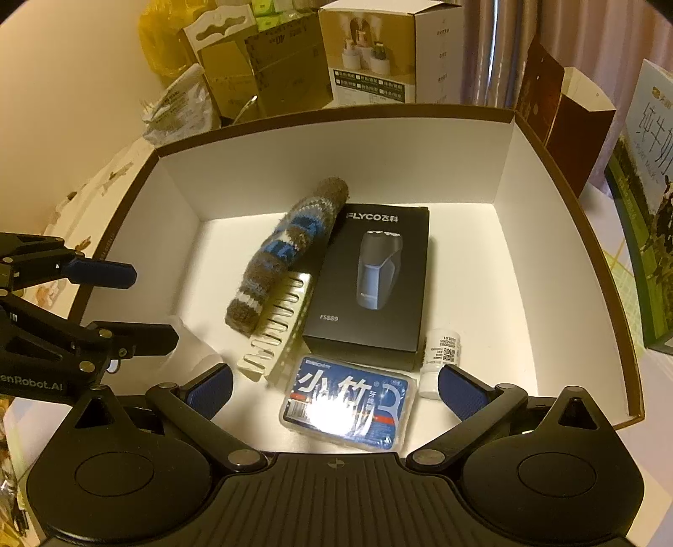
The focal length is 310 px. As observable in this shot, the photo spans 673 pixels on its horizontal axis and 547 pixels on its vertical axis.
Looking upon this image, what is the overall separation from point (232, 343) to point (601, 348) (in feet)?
0.91

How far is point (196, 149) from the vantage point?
0.26 m

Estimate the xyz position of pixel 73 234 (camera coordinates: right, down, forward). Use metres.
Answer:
(-1.041, -0.223, 0.913)

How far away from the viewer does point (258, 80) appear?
0.81 meters

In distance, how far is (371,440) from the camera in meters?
0.18

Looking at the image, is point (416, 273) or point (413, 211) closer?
point (416, 273)

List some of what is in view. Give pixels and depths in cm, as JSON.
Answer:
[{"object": "cardboard box", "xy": [547, 236], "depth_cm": 19.3}]

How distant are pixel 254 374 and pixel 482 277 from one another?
8.19 inches

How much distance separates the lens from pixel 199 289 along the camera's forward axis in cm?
30.3

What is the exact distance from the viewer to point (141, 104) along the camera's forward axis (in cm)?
106.0

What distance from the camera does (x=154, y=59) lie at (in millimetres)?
918

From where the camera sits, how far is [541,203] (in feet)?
0.65

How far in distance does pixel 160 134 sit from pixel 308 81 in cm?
55.5

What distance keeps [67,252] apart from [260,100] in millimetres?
917

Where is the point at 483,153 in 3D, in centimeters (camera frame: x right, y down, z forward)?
(13.5, -12.6, 24.7)

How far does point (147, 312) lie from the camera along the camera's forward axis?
254 millimetres

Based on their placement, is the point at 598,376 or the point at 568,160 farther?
the point at 568,160

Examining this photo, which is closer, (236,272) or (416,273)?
(416,273)
